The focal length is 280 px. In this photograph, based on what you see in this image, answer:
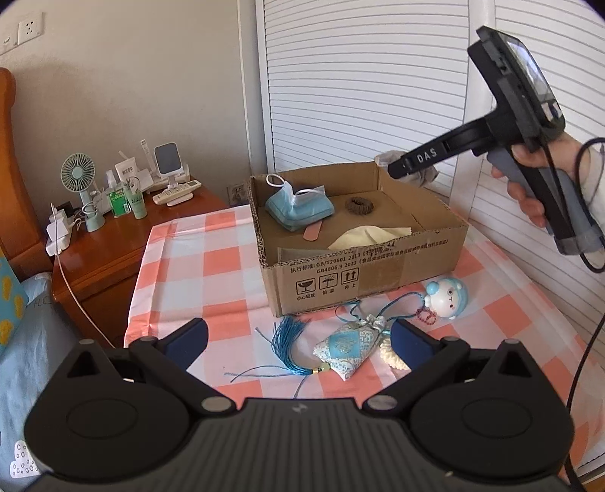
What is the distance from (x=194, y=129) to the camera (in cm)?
86.8

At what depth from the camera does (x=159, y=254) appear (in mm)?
414

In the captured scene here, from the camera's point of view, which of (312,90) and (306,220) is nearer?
(306,220)

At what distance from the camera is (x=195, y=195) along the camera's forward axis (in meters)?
0.706

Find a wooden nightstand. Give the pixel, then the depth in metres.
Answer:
(125,246), 0.540 metres

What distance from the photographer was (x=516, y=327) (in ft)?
0.856

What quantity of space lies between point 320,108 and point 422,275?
24.23 inches

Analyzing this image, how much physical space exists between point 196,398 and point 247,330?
247mm

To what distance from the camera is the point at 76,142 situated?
616mm

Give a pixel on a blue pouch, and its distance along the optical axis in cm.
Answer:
[298, 208], 40.0 cm

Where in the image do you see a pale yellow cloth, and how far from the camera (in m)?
(368, 236), 0.367 m

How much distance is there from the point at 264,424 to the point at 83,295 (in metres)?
0.624

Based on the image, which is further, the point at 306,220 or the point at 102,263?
the point at 102,263

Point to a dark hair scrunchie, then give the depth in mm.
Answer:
[359,205], 445 mm

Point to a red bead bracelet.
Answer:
(427, 316)

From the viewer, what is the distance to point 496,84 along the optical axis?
0.432 ft

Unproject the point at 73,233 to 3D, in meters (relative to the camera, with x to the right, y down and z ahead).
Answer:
(-0.628, -0.059, 0.601)

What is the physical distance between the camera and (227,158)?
1.006 metres

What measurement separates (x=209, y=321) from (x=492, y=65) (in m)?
0.364

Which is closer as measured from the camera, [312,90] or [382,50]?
[382,50]

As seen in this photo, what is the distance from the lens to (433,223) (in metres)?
0.375

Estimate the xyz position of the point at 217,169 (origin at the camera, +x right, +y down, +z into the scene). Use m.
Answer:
(-0.308, -0.321, 1.004)

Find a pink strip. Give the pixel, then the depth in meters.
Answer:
(312, 232), 0.406 meters
